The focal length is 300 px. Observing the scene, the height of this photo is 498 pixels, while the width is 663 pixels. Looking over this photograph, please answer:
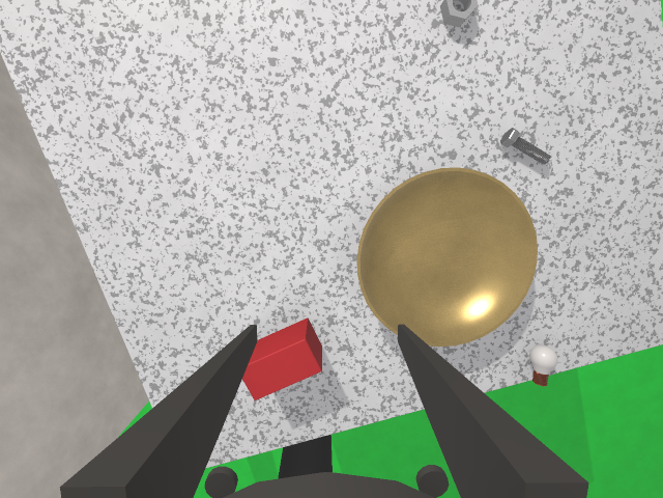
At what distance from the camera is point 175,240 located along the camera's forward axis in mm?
301

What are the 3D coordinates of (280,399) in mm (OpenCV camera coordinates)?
(-57, 169, 334)

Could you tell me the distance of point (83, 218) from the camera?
29.5 centimetres

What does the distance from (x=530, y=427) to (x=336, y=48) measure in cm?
150.4

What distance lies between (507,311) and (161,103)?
0.382 meters

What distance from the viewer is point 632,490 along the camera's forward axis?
1.252 m

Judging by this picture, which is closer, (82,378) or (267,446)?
(267,446)

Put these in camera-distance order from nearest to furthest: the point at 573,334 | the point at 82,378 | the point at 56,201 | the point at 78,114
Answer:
1. the point at 78,114
2. the point at 573,334
3. the point at 82,378
4. the point at 56,201

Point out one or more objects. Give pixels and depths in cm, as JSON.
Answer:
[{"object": "block", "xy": [284, 359], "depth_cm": 27.1}, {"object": "nut", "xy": [455, 16], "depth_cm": 26.3}, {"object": "bowl", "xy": [448, 256], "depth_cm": 30.8}, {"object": "bulb", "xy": [543, 363], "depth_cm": 31.1}, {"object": "bolt", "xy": [524, 146], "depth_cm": 28.5}]

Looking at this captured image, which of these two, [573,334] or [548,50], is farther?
[573,334]

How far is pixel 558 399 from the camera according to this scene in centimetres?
117.2

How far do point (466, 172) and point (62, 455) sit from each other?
58.9 cm

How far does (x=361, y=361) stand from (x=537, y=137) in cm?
29.2

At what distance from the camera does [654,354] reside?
45.31 inches

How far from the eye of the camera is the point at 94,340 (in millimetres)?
481

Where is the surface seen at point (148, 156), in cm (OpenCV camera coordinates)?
(-17.6, -8.9, 28.7)

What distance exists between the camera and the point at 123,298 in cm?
31.0

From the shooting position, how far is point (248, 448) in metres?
0.343
